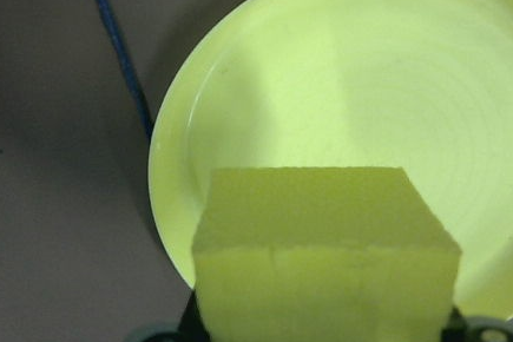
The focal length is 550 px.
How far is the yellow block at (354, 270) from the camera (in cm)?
11.2
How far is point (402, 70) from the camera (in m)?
0.23
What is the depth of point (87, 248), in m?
0.26
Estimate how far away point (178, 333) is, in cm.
11.7
